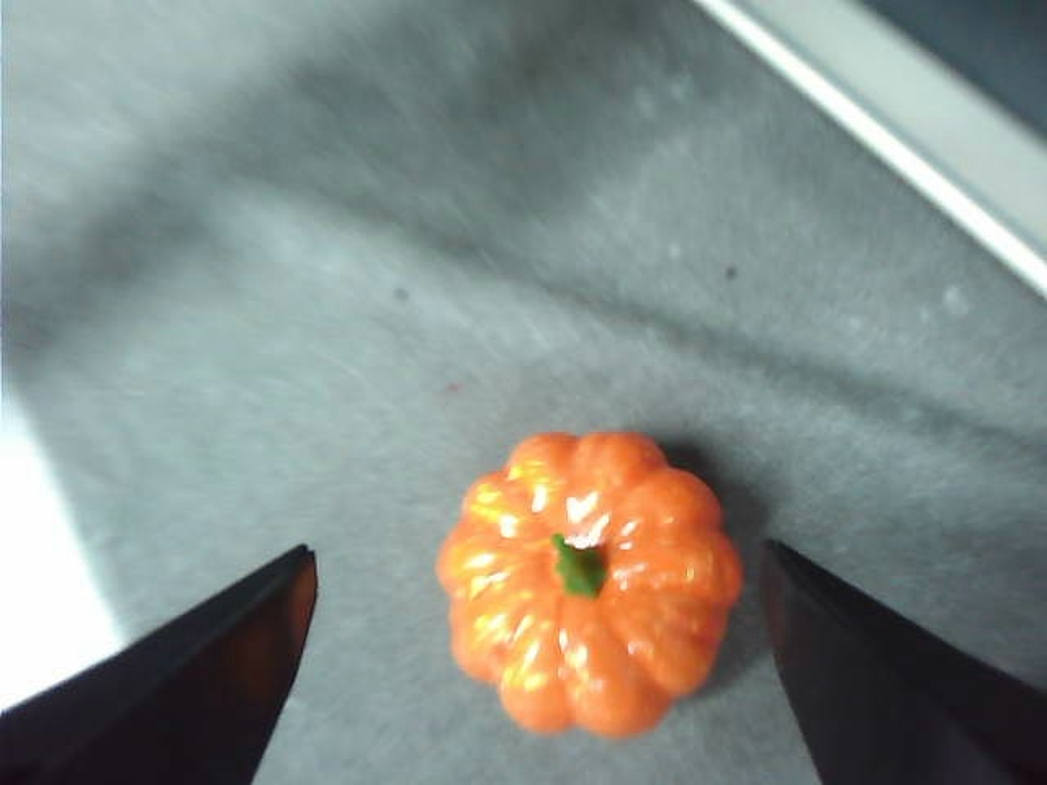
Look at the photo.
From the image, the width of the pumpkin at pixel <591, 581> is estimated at seven centimetres.
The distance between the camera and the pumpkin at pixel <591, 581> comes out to seventeen centimetres.
